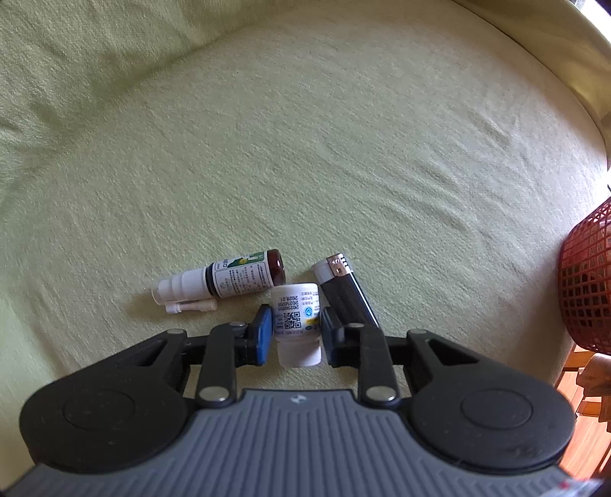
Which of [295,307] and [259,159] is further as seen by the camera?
[259,159]

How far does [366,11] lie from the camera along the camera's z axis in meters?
0.290

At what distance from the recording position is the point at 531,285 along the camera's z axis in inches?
7.76

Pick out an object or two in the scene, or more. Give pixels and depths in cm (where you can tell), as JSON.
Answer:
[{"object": "black lighter", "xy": [345, 294], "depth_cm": 17.9}, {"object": "basket", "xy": [584, 283]}, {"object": "green bedspread", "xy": [305, 152], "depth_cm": 22.3}, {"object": "brown spray bottle", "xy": [237, 278], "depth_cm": 17.1}, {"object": "small white bottle", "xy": [296, 306], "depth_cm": 14.3}]

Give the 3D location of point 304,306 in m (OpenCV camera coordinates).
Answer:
(0.001, 0.029, 0.144)

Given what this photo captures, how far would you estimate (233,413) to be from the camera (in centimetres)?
5.6

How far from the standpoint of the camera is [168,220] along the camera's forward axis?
208 mm

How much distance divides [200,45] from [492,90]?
0.361 metres

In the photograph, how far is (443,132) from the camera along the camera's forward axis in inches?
9.24

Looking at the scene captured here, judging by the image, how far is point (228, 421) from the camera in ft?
0.175

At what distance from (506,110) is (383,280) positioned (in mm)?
275

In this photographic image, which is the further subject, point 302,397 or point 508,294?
point 508,294

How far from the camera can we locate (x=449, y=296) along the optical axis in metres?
0.195

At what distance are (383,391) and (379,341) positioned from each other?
2.9cm

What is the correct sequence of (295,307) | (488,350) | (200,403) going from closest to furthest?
(200,403)
(295,307)
(488,350)

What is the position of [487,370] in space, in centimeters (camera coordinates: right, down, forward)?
(5.2, 3.4, 6.3)

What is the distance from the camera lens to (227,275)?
0.172 metres

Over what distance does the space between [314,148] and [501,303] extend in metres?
0.203
